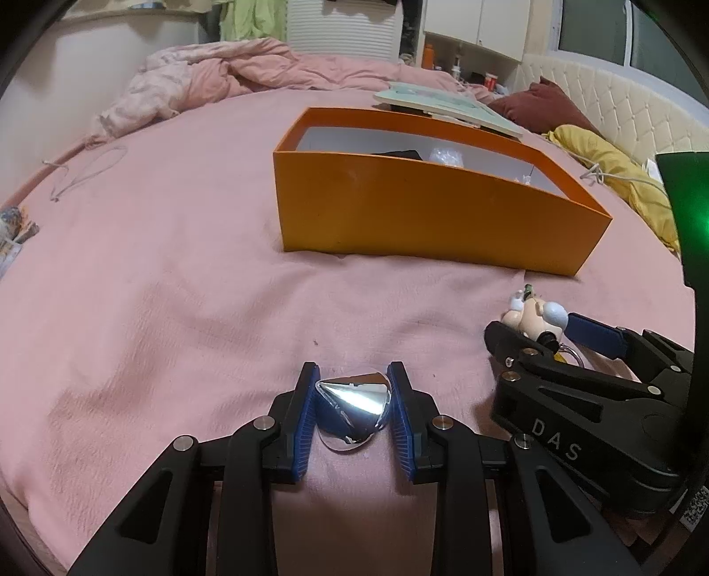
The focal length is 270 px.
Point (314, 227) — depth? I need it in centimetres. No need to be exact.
15 cm
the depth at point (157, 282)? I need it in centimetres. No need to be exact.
14 cm
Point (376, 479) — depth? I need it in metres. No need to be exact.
0.08 m
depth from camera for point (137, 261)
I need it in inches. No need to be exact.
6 in
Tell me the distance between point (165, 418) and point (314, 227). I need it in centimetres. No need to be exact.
13 cm
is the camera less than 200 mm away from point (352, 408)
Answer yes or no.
yes
